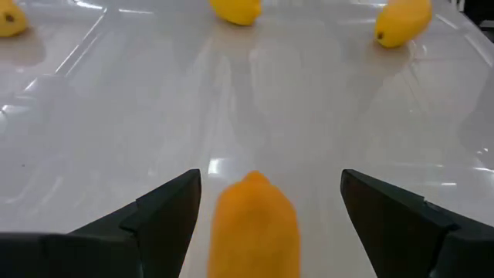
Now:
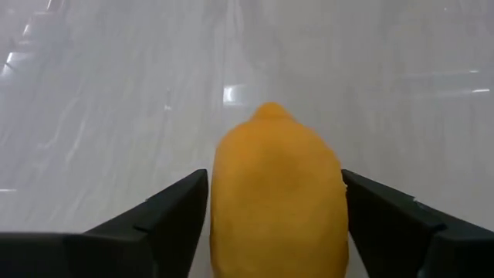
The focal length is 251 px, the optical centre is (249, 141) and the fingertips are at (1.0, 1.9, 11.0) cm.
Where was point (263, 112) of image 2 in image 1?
[251, 176]
